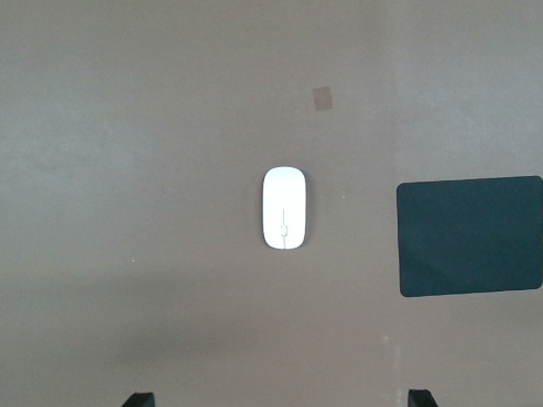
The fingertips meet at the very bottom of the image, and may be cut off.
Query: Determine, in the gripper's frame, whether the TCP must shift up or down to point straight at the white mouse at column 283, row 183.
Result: up
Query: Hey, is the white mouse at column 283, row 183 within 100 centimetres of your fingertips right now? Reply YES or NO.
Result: YES
